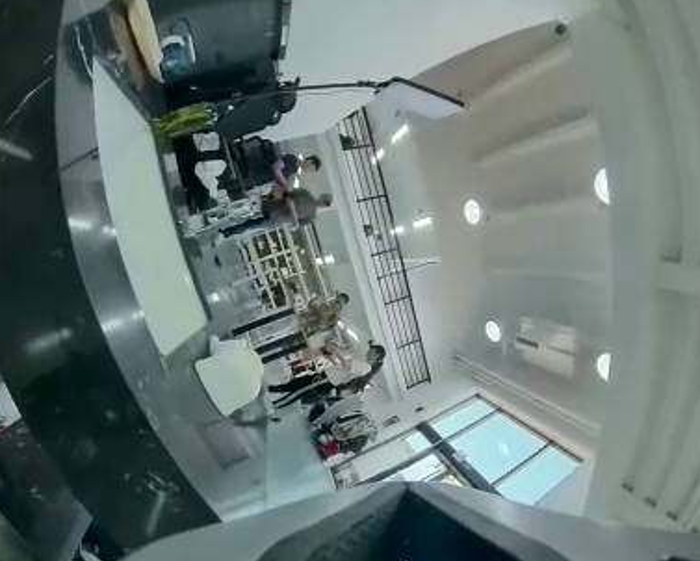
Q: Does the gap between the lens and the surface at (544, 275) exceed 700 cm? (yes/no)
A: No.
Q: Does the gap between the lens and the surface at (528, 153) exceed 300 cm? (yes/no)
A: Yes.
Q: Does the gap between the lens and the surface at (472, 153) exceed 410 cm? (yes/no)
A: Yes.
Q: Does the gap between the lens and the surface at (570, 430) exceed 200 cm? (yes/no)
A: Yes.
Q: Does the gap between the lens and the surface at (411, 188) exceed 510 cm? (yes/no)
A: Yes.
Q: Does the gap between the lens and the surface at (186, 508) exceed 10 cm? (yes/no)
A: Yes.
